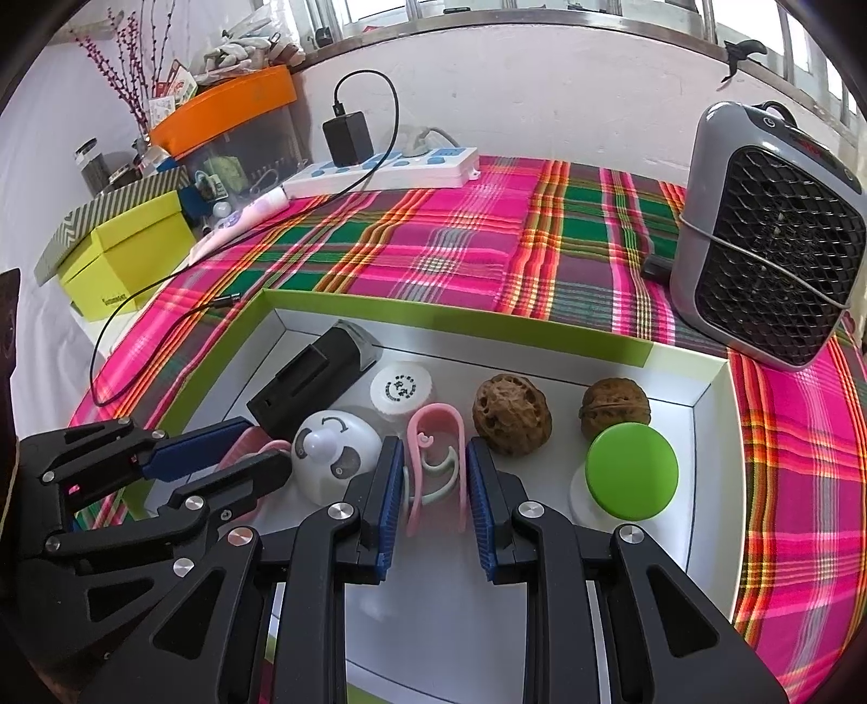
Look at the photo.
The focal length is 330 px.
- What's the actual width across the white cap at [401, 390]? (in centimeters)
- 2.7 cm
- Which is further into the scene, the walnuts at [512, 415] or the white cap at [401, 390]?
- the white cap
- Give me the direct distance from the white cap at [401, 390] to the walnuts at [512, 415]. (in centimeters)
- 4.6 cm
